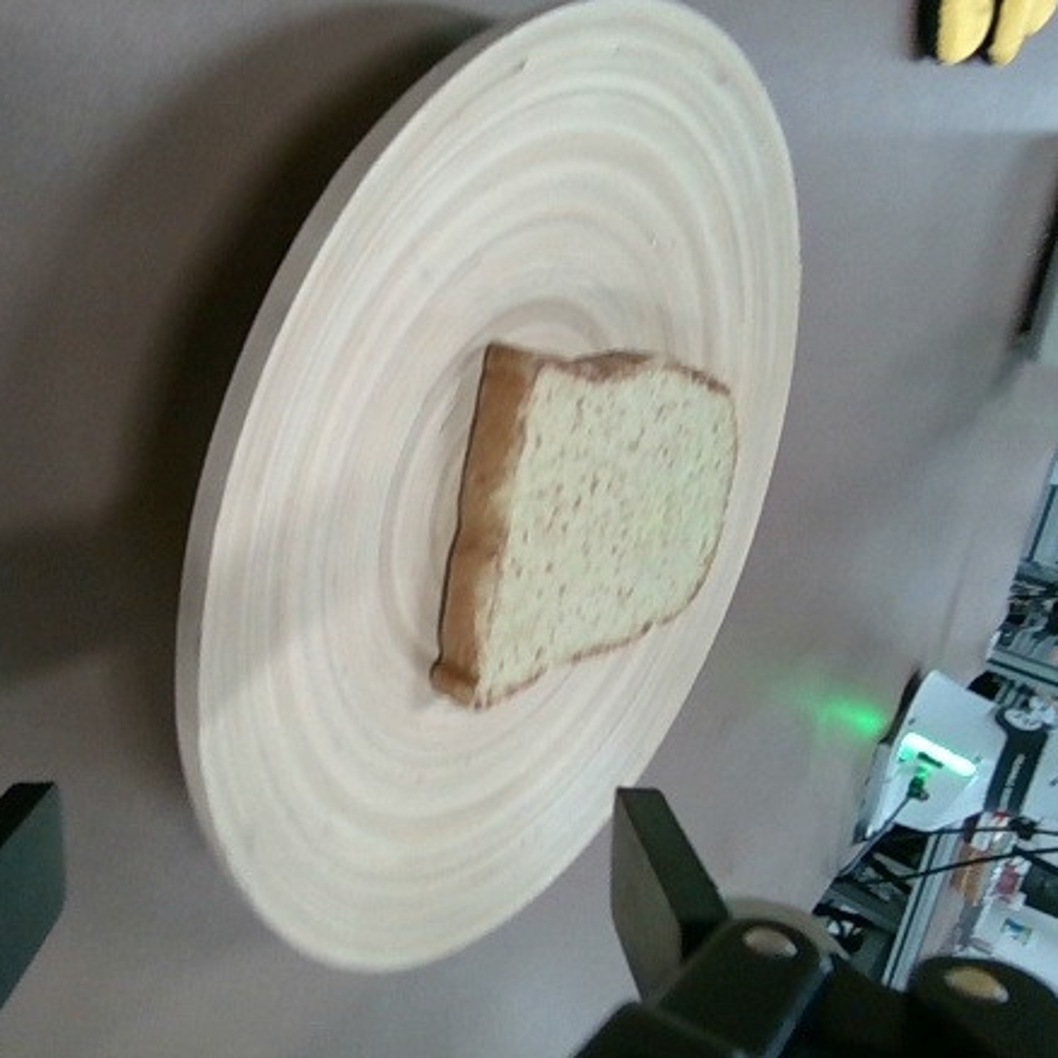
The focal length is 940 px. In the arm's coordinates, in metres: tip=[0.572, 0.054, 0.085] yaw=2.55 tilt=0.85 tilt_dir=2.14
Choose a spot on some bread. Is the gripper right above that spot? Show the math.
Bread: pixel (598, 466)
Going straight down, the gripper lands at: (171, 724)
Error right in the picture ≈ 0.177 m
Error up in the picture ≈ 0.006 m
Picture right, in the arm's axes = (cos(yaw), sin(yaw)) = (cos(2.55), sin(2.55)) = (-0.830, 0.558)
Picture up, in the arm's axes = (-sin(yaw), cos(yaw)) = (-0.558, -0.830)
Move = error right × picture right + error up × picture up = 0.177 × (-0.830, 0.558) + 0.006 × (-0.558, -0.830) = (-0.150, 0.094) m
New position = tip + move = (0.572, 0.054) + (-0.150, 0.094) = (0.422, 0.148) m
Distance to move = √((-0.150)² + 0.094²) = 0.177 m
Lined up (within 0.02 m)? 0.177 ≥ 0.02, so no
